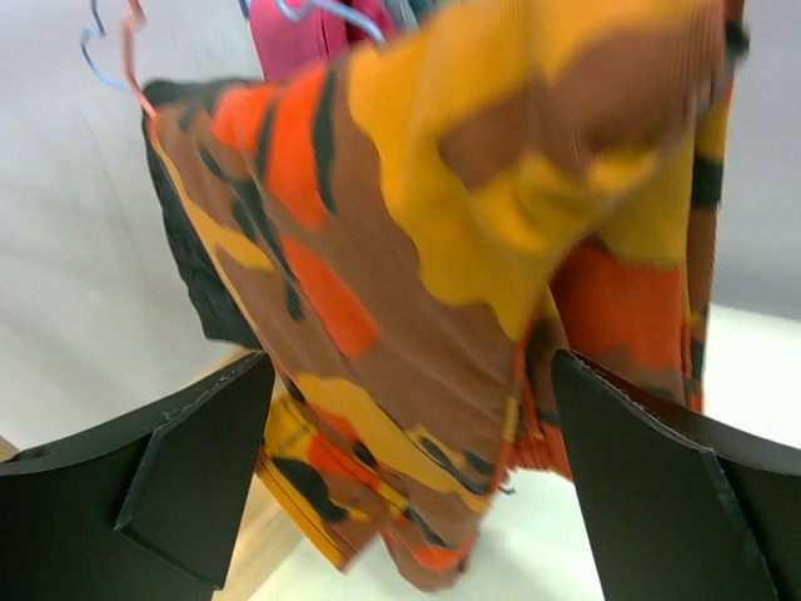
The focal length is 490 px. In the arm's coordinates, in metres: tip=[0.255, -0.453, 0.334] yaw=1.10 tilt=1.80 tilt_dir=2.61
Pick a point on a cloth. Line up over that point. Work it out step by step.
Cloth: at (438, 226)
Going straight down, the gripper lands at: (434, 435)
Error right in the picture ≈ 0.018 m
Error up in the picture ≈ -0.001 m
Picture right, in the arm's axes = (cos(yaw), sin(yaw)) = (cos(1.10), sin(1.10)) = (0.454, 0.891)
Picture up, in the arm's axes = (-sin(yaw), cos(yaw)) = (-0.891, 0.454)
Move = error right * picture right + error up * picture up = 0.018 * (0.454, 0.891) + (-0.001) * (-0.891, 0.454) = (0.009, 0.016) m
New position = tip + move = (0.255, -0.453) + (0.009, 0.016) = (0.264, -0.437) m
Distance to move = sqrt(0.009^2 + 0.016^2) = 0.018 m
Already lined up (within 0.02 m)? 0.018 < 0.02, so yes
